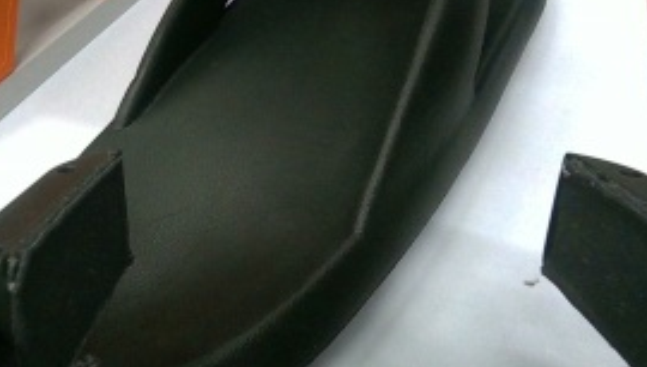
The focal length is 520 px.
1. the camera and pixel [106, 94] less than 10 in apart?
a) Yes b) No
a
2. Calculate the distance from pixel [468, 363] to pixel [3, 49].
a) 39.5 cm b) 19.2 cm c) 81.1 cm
b
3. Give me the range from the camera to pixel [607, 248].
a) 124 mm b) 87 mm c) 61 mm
b
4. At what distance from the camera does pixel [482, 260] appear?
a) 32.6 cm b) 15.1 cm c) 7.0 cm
b
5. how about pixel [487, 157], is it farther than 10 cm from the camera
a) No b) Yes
b
